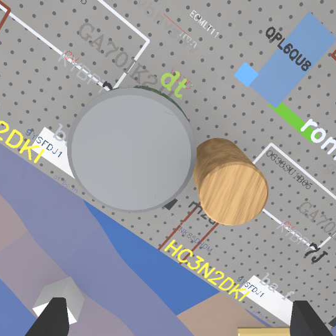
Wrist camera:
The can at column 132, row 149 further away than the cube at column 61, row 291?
No.
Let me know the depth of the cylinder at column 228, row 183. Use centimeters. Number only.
17.5
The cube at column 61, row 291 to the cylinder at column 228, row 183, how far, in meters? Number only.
0.172
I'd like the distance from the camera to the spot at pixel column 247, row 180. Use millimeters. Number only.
175
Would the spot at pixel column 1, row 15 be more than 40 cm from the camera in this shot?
No.
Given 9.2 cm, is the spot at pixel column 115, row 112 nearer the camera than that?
No.
